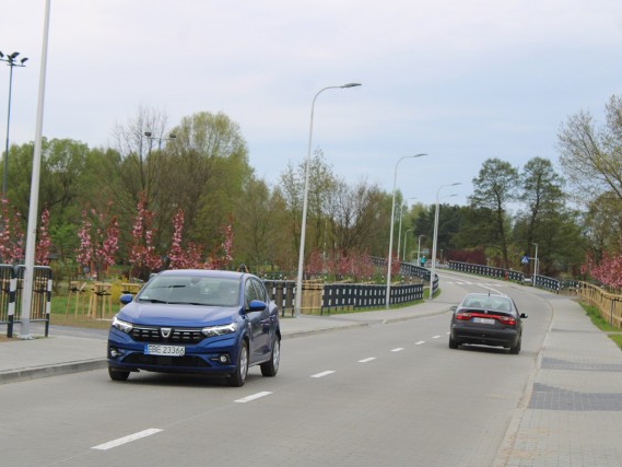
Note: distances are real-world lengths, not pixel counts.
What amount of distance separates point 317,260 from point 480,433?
204 feet

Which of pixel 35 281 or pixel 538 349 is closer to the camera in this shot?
pixel 35 281

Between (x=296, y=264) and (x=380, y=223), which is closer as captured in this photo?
(x=296, y=264)

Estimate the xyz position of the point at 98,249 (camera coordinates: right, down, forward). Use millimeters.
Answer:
(-7906, 611, 37819)

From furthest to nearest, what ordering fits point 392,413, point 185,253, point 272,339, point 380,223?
1. point 380,223
2. point 185,253
3. point 272,339
4. point 392,413

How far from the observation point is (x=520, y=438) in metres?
10.1

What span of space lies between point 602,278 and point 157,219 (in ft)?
118

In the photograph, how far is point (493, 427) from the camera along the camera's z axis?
37.6 ft

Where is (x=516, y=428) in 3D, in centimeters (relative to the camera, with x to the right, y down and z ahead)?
(219, 208, 1087)

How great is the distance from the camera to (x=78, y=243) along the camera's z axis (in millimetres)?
63340

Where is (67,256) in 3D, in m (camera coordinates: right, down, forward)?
(-15.63, 1.47, 65.02)

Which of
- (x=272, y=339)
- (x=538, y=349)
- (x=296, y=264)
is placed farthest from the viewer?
(x=296, y=264)

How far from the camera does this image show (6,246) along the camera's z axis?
38559mm

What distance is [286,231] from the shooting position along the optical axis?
6786cm

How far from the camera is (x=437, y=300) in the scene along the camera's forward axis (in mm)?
79242

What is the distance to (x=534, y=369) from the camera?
2116 centimetres

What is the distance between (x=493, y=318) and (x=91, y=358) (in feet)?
41.2

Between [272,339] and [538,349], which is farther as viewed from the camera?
[538,349]

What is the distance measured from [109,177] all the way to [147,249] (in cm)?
1656

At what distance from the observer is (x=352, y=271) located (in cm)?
7548

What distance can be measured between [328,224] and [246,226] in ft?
36.2

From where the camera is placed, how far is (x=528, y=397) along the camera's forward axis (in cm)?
1465

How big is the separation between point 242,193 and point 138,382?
208 feet
